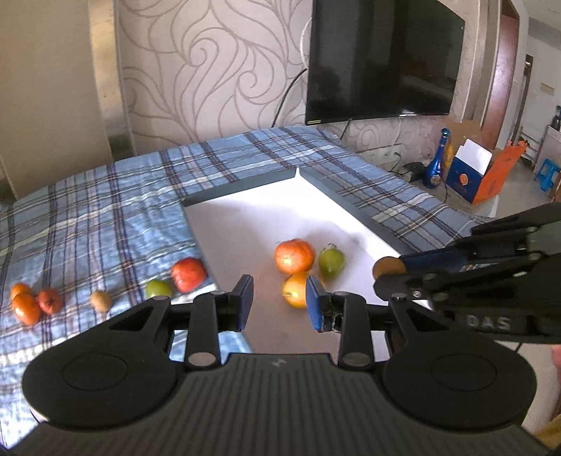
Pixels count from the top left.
Camera-to-plaid cloth located at (109, 227) range?

The plaid cloth located at (109, 227) sits 317 mm from the camera.

What's the actual width across the orange fruit located at (295, 255)?

The width across the orange fruit located at (295, 255) works out to 38 mm.

Depth reading at the blue bottle located at (433, 171)?

In camera coordinates, the blue bottle located at (433, 171) has a depth of 1120 mm.

i need the depth for the orange fruit located at (295, 255)

The orange fruit located at (295, 255) has a depth from the camera of 242 mm.

